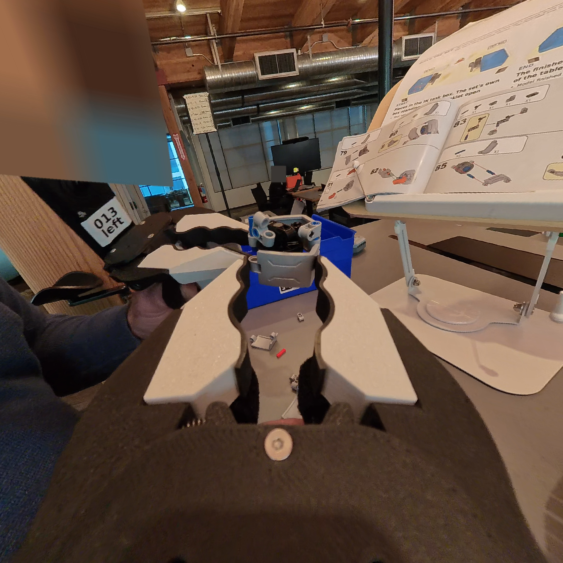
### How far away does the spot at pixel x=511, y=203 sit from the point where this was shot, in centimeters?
20.1

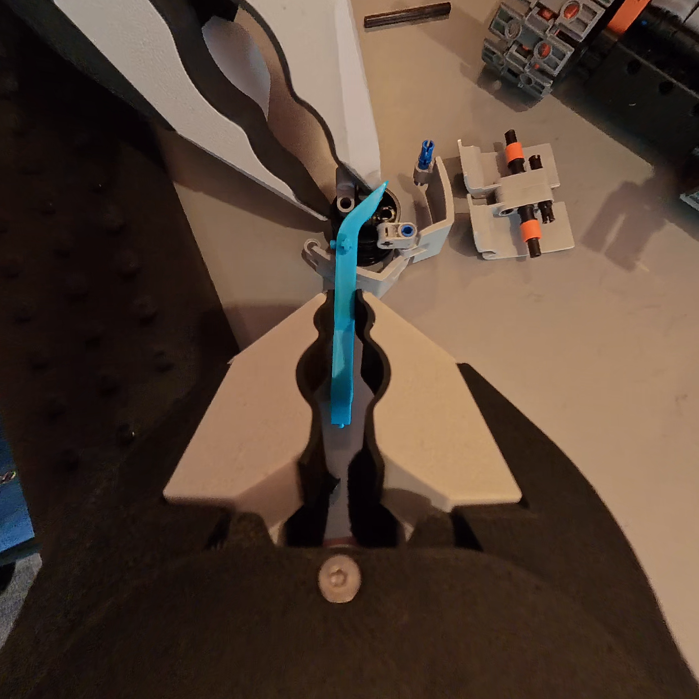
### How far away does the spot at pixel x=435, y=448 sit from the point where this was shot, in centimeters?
7.4

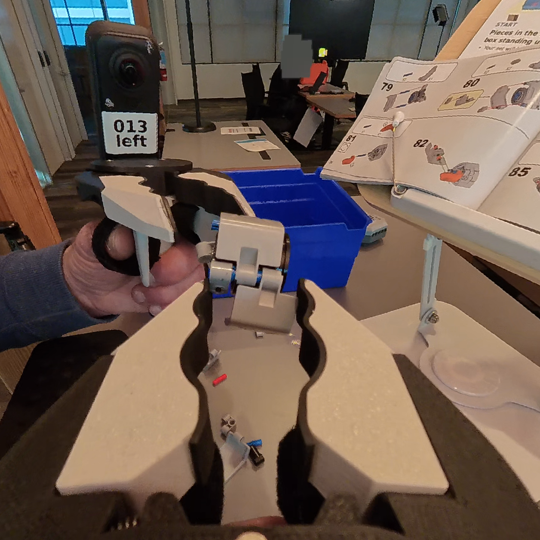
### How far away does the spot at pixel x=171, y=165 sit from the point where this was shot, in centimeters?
26.1

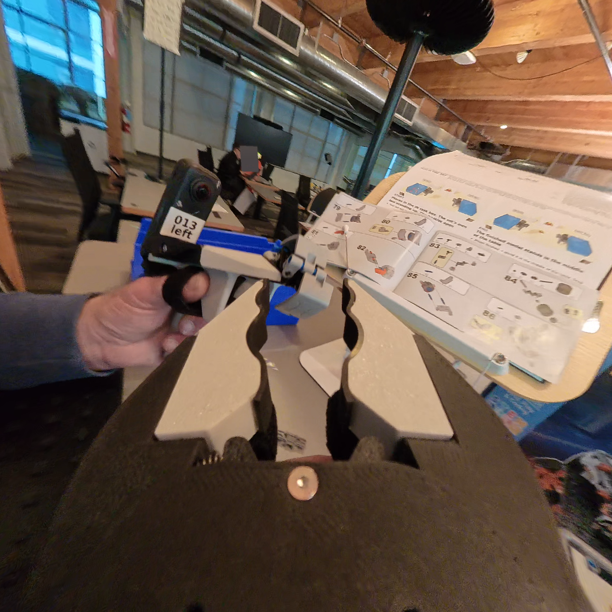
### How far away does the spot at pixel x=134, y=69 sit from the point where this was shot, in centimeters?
441.2

